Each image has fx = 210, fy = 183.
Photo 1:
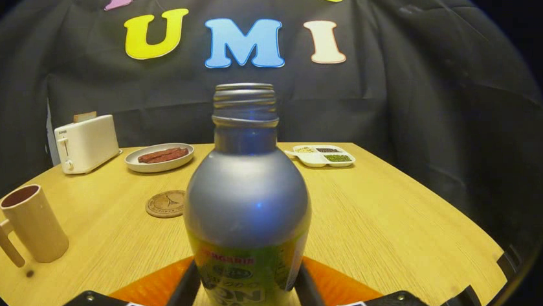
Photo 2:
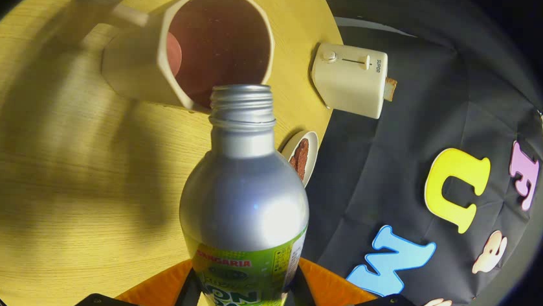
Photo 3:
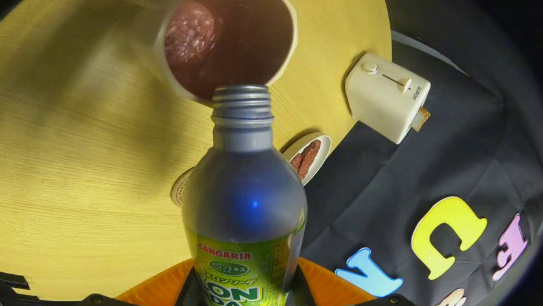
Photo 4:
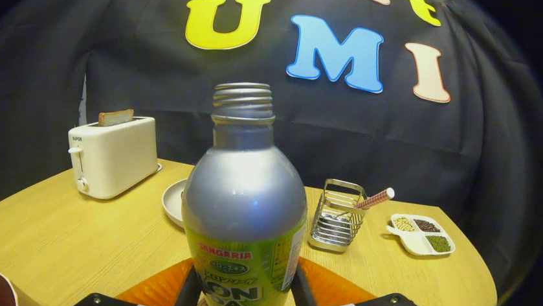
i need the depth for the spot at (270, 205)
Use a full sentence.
The range from the camera to the spot at (270, 205) is 7.9 centimeters.
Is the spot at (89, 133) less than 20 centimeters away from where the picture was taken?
No
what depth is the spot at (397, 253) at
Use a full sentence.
From the lens, the spot at (397, 253) is about 28.7 centimeters away.
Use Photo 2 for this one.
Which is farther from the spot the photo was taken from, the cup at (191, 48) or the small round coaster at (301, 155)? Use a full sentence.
Comparing how far the cup at (191, 48) and the small round coaster at (301, 155) are from the camera, the farther is the small round coaster.
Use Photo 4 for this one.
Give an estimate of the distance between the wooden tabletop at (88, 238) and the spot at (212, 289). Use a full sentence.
Going straight from the wooden tabletop at (88, 238) to the spot at (212, 289) covers 30.0 centimeters.
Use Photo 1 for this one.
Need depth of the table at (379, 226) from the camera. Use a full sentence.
The camera sees the table at (379, 226) at a depth of 25.8 centimeters.
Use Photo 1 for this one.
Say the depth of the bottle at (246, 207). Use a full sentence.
The depth of the bottle at (246, 207) is 7.9 centimeters.
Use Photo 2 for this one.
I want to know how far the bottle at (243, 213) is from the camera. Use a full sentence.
From the lens, the bottle at (243, 213) is about 7.7 centimeters away.
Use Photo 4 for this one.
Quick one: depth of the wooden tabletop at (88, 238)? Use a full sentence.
The depth of the wooden tabletop at (88, 238) is 21.8 centimeters.
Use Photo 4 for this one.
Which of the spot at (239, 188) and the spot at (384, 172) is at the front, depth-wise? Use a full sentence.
The nearer to the camera, of the spot at (239, 188) and the spot at (384, 172), is the spot at (239, 188).
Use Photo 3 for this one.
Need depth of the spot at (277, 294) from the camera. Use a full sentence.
The distance between the camera and the spot at (277, 294) comes out to 9.9 centimeters.
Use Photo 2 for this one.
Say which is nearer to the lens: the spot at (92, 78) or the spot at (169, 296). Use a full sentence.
Between the spot at (92, 78) and the spot at (169, 296), the one that comes first in depth is the spot at (169, 296).
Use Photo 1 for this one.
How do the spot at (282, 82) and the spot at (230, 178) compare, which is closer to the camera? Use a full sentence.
Between the spot at (282, 82) and the spot at (230, 178), the one that comes first in depth is the spot at (230, 178).
